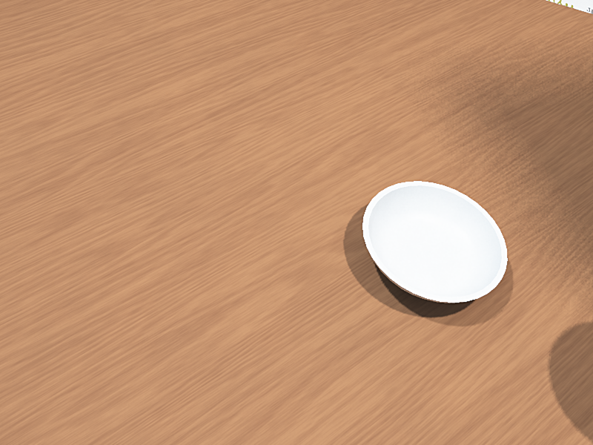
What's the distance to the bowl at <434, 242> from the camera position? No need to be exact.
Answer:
40 centimetres from the camera.
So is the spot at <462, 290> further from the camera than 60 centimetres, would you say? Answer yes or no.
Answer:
no
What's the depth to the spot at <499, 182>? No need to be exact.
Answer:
Maybe 45 centimetres.
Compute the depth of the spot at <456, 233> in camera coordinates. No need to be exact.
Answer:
Somewhere near 41 centimetres.
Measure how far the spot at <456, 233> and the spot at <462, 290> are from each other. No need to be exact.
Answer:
Approximately 4 centimetres.
